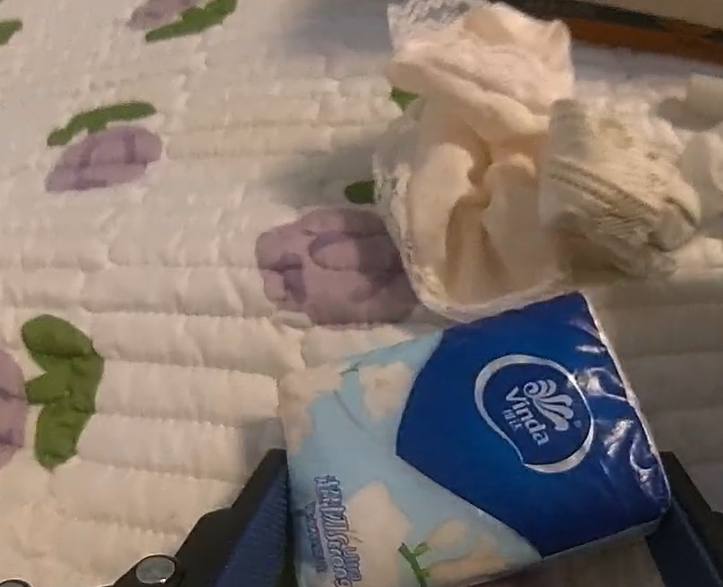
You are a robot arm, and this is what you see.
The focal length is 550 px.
Camera distance of point (x=703, y=511)? Reply in plain English.

0.078 m or so.

What's the camera's distance to the blue tissue pack located at (x=474, y=455)? Reply in plain English.

Close to 0.095 m.

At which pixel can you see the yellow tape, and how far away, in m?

I don't see a yellow tape.

How far away from the viewer does the bed located at (x=161, y=217) sit? Reply in plain English.

Roughly 0.171 m.

Point (x=134, y=345) further away than point (x=355, y=445)? (Y/N)

Y

